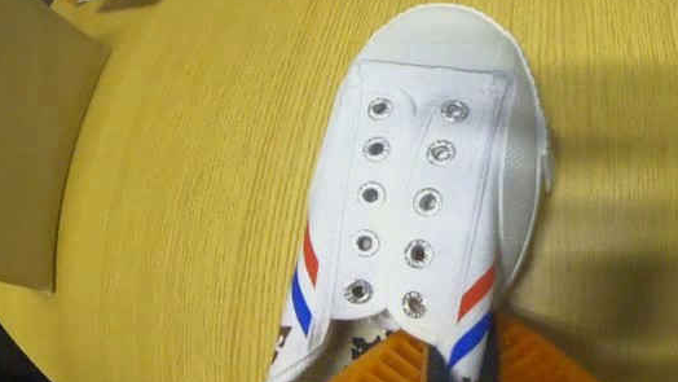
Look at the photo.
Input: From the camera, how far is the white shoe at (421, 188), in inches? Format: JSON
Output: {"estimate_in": 5.2}
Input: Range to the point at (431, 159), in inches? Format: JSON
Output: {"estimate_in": 5.3}
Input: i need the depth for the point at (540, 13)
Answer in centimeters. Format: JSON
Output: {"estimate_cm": 19.0}
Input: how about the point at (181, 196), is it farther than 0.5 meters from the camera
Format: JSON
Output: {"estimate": false}
